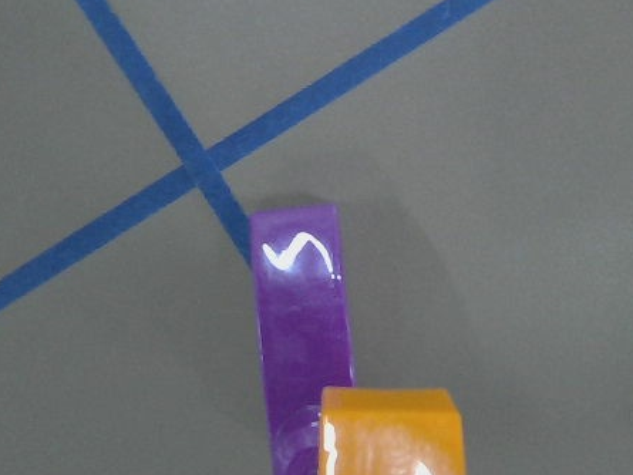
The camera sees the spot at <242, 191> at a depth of 25.2 cm.
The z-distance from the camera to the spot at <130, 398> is 26.1 cm.
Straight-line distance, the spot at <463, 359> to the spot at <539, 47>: 12.2 cm.
